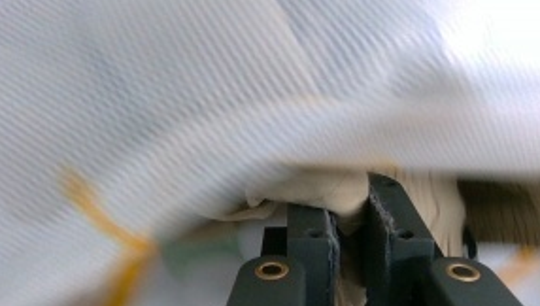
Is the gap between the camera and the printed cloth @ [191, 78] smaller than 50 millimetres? No.
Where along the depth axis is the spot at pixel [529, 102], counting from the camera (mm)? 110 millimetres.
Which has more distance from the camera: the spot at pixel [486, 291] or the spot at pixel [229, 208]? The spot at pixel [229, 208].
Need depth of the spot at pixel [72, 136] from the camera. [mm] 115 millimetres.
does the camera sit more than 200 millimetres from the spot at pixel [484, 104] No.
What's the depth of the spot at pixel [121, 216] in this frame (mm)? 114 millimetres.
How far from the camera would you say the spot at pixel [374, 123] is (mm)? 108 millimetres.
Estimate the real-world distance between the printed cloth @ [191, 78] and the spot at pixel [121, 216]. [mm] 42 millimetres.
